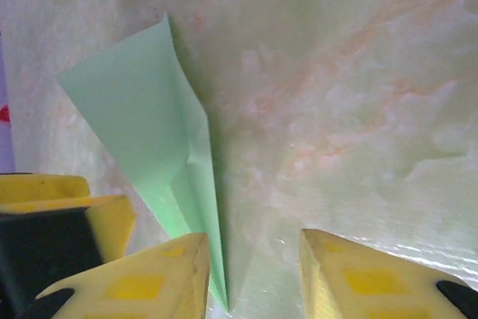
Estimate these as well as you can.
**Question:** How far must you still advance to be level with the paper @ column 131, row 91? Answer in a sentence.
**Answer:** For the fingertips to be even with the paper @ column 131, row 91, the arm must advance 0.158 meters.

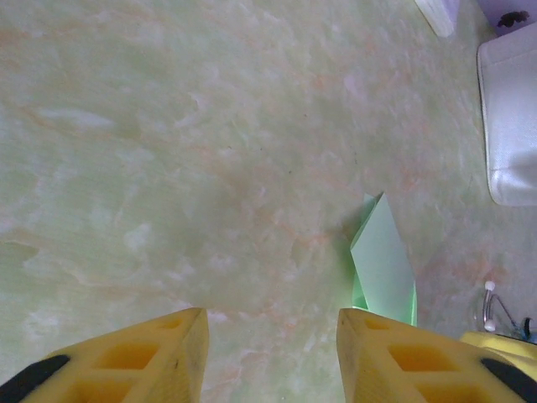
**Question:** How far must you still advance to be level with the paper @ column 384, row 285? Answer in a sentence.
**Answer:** For the fingertips to be even with the paper @ column 384, row 285, the arm must advance 0.143 meters.

